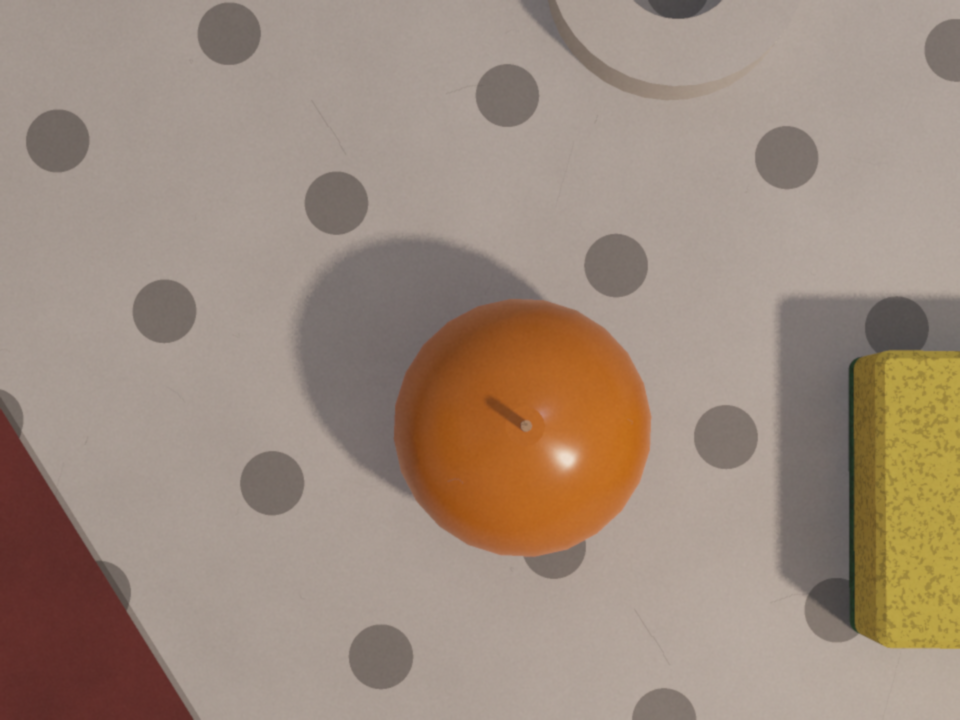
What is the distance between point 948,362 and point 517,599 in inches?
4.95

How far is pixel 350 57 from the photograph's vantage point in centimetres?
46.9

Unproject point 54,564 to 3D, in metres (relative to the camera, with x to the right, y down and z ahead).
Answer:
(-0.310, 0.149, 1.285)

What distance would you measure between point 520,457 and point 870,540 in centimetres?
9.5

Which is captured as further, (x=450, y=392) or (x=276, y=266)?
(x=276, y=266)

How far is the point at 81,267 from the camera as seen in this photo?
466mm

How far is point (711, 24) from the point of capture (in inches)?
17.71

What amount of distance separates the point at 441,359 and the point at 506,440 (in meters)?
0.026

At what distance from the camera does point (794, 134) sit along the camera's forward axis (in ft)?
1.534

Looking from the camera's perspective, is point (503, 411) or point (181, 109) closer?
point (503, 411)

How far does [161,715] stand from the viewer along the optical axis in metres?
1.280

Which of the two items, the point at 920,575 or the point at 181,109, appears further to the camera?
the point at 181,109

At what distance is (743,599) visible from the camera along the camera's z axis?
1.515 feet

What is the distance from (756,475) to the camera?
463mm

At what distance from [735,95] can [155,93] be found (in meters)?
0.154

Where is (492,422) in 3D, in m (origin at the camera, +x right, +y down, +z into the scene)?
(0.003, 0.014, 0.406)

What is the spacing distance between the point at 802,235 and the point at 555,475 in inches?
4.26

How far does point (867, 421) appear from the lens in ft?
1.444

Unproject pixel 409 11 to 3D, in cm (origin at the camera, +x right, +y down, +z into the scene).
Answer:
(-1.9, -9.3, 46.9)

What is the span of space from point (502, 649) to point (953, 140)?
0.590 feet

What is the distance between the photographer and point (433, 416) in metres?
0.412
